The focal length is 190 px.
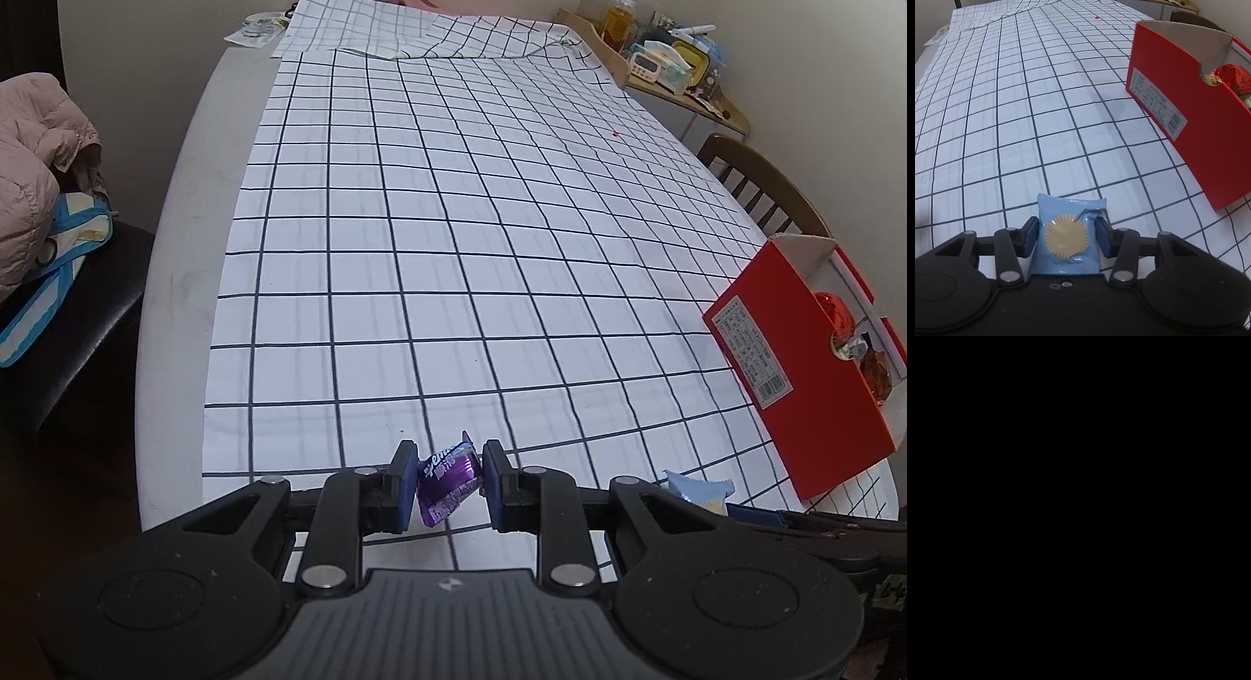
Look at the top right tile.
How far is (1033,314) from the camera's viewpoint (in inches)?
1.52

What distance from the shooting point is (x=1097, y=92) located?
0.848 feet

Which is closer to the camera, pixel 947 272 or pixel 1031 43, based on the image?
pixel 947 272

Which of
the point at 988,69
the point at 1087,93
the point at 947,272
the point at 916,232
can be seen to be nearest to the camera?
the point at 947,272

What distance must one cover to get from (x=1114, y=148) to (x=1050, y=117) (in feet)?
0.291

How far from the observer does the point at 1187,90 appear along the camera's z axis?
0.160m

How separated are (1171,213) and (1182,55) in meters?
0.156

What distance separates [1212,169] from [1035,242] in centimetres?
18.0

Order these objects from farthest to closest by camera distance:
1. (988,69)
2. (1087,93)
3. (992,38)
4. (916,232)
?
(992,38), (988,69), (1087,93), (916,232)

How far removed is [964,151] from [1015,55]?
22.9 centimetres

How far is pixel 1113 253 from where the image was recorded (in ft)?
0.318

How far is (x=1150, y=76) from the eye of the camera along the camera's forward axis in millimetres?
200

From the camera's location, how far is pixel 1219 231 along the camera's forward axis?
16.7 cm

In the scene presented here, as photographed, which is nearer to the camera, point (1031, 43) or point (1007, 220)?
point (1007, 220)

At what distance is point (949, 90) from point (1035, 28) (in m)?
0.274

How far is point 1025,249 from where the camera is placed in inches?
3.76

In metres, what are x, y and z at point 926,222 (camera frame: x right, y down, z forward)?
(-0.179, 0.061, 0.161)

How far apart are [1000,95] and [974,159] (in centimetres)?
11.4

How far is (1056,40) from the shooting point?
0.346 meters

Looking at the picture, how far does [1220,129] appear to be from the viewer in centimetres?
14.0

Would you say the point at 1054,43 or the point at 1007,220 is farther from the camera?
the point at 1054,43

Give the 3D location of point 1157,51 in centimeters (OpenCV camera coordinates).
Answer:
(8.2, -12.5, 16.9)

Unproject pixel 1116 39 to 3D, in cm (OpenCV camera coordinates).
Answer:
(8.0, -28.8, 35.6)
